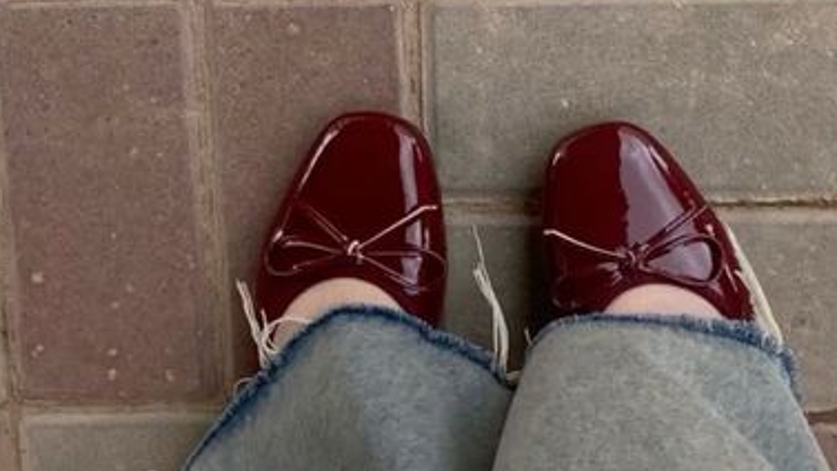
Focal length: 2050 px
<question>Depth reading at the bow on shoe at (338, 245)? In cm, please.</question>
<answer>91.7</answer>
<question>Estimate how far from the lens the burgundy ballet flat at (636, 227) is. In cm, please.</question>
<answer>89.9</answer>
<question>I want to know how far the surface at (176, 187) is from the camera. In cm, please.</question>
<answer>91.4</answer>
